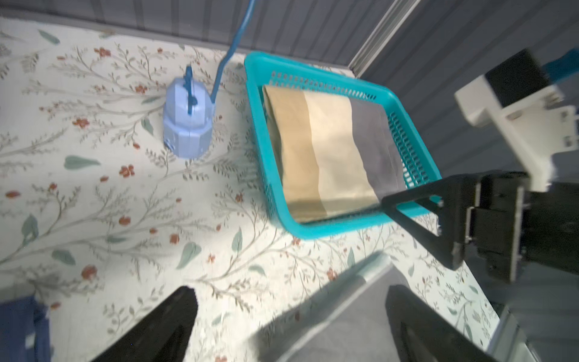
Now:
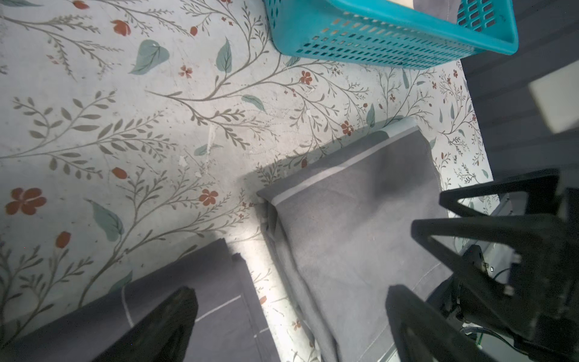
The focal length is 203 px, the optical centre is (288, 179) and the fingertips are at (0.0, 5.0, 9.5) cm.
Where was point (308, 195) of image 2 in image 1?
[298, 359]
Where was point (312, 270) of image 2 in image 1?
out of view
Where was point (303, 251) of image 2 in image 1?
out of view
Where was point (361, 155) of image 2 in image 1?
[343, 306]
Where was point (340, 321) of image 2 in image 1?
out of view
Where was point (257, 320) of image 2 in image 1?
out of view
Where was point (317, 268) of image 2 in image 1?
out of view
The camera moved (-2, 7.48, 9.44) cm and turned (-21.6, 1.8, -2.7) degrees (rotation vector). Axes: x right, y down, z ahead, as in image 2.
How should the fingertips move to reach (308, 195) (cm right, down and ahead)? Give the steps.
Same point in image 1: (298, 359)
Lens distortion: small, but non-square pixels can throw off triangulation
Depth by eye ≈ 17.2 cm
Right of the camera = (x − centre x) × depth ÷ focal length = (308 − 288) × 17.2 ÷ 203 = 1.7 cm
Down from the camera = (y − centre y) × depth ÷ focal length = (195 − 179) × 17.2 ÷ 203 = 1.4 cm
Offset = (right, down, depth) − fingertips = (1.7, 1.4, 17.2) − (0.0, 5.0, 9.5) = (1.7, -3.6, 7.7) cm
Would the fingertips close on that exact spot? no
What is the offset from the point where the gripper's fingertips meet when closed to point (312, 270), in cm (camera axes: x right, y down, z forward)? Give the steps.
Same point in image 1: out of view, so can't triangulate
Depth by eye ≈ 16.8 cm
Right of the camera ≈ 2.0 cm
Down from the camera ≈ 7.0 cm
Offset = (right, down, depth) − fingertips = (2.0, 7.0, 16.8) − (0.0, 5.0, 9.5) = (2.0, 2.0, 7.3) cm
Would the fingertips close on that exact spot? no
